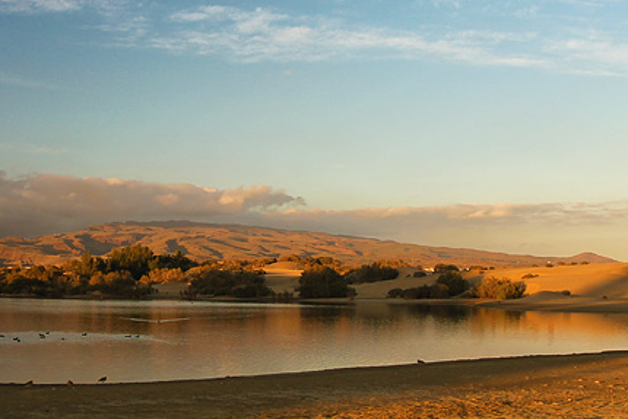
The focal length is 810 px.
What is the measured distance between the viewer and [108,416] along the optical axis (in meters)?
13.5

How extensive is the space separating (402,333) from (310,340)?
794cm

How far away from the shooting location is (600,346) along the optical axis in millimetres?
34720

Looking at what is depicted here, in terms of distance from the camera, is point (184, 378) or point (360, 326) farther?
point (360, 326)

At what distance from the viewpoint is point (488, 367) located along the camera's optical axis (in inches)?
923

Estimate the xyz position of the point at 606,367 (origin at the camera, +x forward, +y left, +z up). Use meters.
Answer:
(23.16, -7.94, -4.32)

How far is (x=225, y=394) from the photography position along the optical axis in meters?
17.1

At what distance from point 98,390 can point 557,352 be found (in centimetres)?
1955

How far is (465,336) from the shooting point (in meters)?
41.0

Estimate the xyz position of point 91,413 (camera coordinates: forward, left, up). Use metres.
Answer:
(13.79, 3.83, -3.51)

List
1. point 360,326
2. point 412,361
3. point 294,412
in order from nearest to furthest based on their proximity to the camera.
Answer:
1. point 294,412
2. point 412,361
3. point 360,326

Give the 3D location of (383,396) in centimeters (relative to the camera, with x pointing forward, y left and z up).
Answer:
(1663, -135, -376)

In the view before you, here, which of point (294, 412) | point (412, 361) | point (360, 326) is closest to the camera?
point (294, 412)

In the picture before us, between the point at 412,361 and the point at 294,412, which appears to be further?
the point at 412,361

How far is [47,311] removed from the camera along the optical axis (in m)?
67.7

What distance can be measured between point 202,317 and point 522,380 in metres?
40.6

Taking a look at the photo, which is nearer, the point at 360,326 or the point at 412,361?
the point at 412,361

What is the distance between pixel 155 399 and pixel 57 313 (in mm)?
52363

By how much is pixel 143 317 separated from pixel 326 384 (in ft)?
132

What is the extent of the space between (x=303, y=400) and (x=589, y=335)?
30.2m

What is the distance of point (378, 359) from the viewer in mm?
28414

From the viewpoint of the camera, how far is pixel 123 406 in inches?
585

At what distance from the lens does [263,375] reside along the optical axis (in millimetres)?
21358
